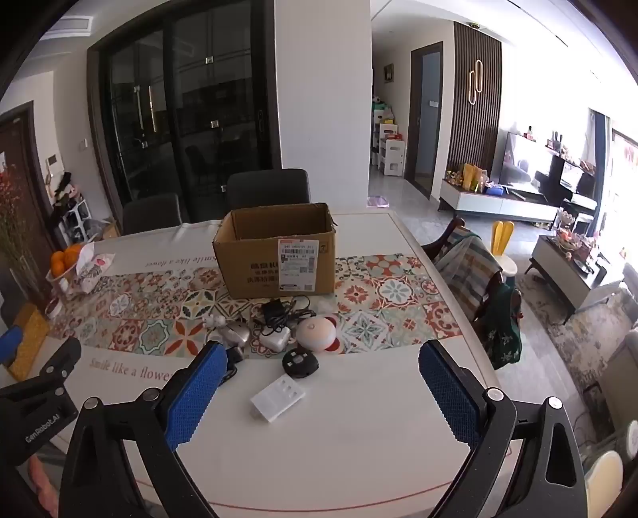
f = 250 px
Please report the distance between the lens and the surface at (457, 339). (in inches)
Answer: It's 16.7 in away.
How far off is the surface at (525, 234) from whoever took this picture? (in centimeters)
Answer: It's about 220.8 cm away.
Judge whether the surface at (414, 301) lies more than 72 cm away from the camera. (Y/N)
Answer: N
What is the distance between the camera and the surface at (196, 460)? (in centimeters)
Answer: It's 25.4 cm away.
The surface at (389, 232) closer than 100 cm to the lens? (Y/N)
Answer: Y
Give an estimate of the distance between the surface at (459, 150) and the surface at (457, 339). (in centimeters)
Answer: Close to 262.0 cm.
